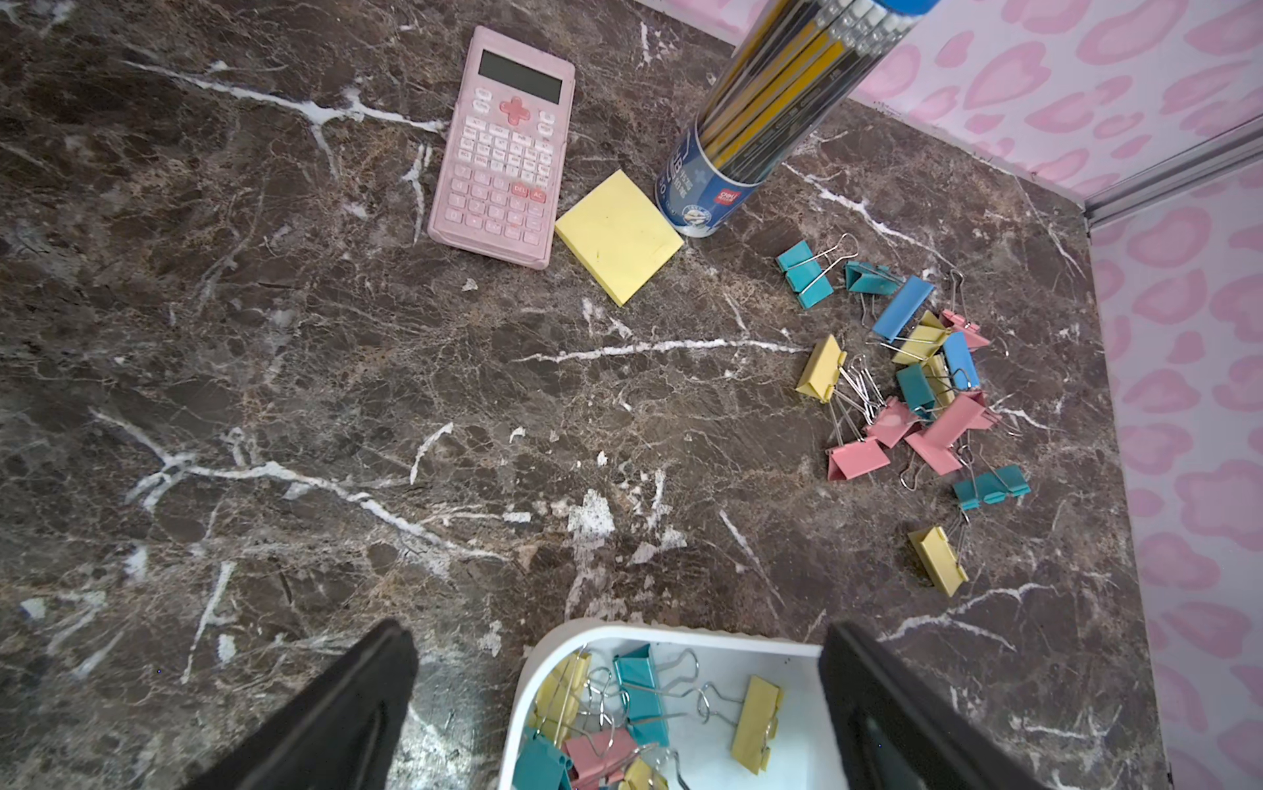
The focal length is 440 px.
Which has more distance from the camera: the teal clip at <537, 763> or the pink calculator?
(A) the teal clip
(B) the pink calculator
=> B
What's the minimum gripper opening that fits around the pink calculator?
(A) 7 inches
(B) 3 inches
=> B
In this picture, how far from the camera is the pink clip at <852, 459>?
(A) 15 inches
(B) 9 inches
=> A
